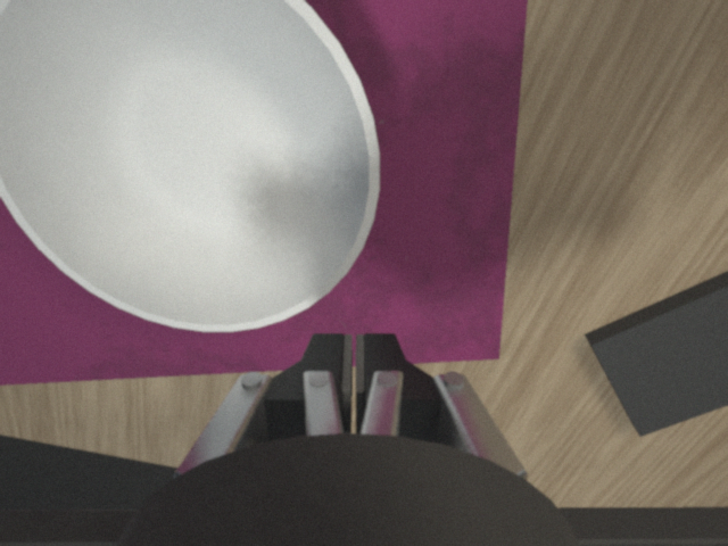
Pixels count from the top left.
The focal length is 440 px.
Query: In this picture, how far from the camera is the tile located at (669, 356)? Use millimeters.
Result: 188 mm.
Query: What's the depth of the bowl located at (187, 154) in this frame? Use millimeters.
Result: 153 mm.
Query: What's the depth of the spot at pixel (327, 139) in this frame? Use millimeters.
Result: 142 mm.
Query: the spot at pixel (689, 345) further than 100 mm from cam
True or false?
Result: True.
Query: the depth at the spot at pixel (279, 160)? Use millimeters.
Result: 153 mm.
